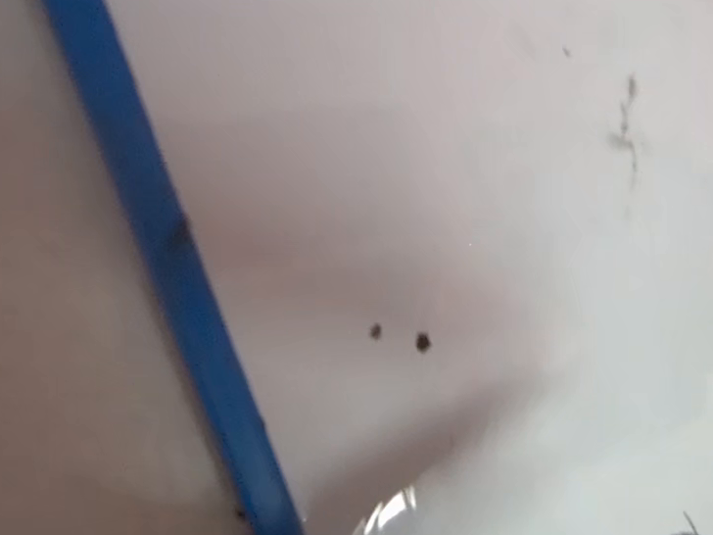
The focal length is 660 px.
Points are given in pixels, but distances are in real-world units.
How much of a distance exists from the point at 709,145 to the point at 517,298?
0.062m

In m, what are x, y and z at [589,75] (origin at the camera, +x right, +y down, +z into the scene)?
(0.045, -0.034, 0.118)

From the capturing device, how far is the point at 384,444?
112mm

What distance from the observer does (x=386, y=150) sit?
101mm

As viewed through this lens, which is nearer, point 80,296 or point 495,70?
point 80,296

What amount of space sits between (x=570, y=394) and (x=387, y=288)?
0.048 metres

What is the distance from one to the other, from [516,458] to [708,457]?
0.203ft

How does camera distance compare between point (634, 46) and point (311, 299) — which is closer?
point (311, 299)

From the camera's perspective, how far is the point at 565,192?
11.9cm

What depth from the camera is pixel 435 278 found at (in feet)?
0.361

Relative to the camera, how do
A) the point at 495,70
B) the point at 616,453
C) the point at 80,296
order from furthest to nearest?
1. the point at 616,453
2. the point at 495,70
3. the point at 80,296

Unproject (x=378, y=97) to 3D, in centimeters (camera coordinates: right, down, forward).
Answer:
(0.4, -2.5, 9.9)

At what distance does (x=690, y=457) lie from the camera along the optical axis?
0.149 metres

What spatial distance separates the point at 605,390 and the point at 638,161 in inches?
1.77

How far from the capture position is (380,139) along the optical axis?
0.330 ft

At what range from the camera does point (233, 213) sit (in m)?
0.094

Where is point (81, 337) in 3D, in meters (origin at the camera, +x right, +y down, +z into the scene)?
(-0.034, 0.008, 0.088)

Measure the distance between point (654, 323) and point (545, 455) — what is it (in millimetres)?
37

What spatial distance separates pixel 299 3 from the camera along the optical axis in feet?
0.300

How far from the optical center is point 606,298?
12.9cm

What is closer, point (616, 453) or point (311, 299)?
point (311, 299)

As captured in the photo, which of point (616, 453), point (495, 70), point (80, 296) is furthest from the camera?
point (616, 453)

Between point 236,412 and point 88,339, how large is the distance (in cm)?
2.2
